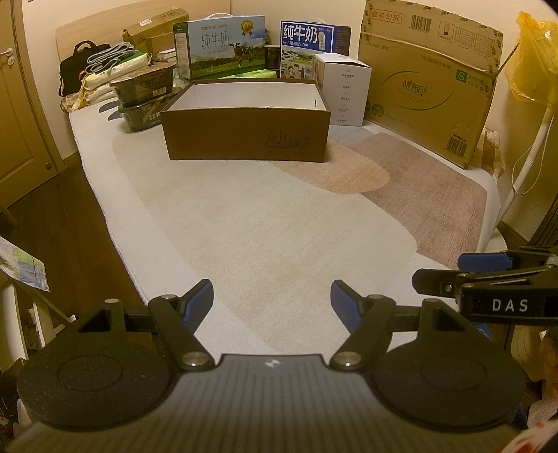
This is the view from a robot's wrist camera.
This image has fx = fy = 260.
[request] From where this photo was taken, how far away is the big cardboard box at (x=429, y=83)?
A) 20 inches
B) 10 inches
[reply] A) 20 inches
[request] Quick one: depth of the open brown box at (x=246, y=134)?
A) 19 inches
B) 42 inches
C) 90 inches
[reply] A) 19 inches
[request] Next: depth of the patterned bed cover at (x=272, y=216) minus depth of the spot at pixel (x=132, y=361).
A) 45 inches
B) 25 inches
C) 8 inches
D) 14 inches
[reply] D) 14 inches
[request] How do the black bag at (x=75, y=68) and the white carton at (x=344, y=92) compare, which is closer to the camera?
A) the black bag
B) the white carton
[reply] B) the white carton
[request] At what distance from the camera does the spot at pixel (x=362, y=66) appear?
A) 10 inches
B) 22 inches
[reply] B) 22 inches
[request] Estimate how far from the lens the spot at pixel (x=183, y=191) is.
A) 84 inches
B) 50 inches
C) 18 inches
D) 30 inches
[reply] C) 18 inches
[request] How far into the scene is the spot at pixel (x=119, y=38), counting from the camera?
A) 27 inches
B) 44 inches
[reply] B) 44 inches
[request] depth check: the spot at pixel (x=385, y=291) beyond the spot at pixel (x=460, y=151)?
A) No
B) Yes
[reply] A) No
